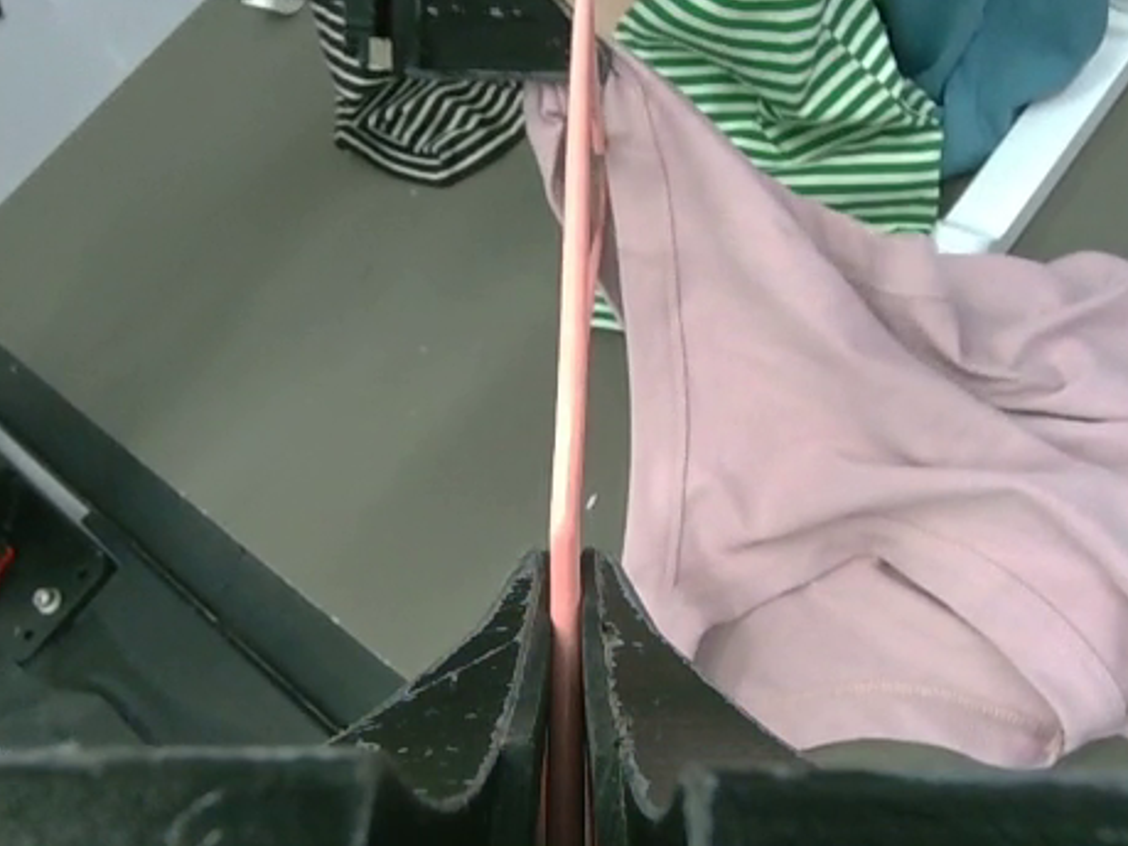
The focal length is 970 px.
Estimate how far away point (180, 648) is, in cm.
48.4
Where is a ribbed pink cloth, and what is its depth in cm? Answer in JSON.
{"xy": [969, 505], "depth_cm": 37.6}
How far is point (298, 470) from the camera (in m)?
0.52
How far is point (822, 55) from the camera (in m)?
0.43
